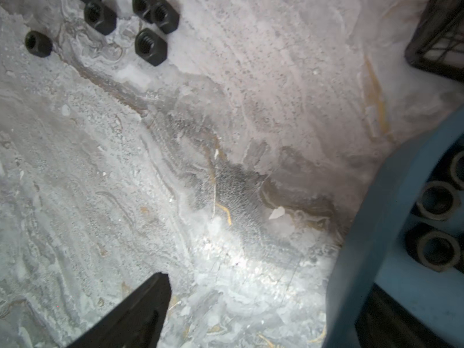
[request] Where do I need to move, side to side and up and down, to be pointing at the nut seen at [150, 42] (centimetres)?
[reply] 8.9 cm left; 10.4 cm up
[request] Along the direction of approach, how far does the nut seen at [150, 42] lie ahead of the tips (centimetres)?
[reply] 11.8 cm
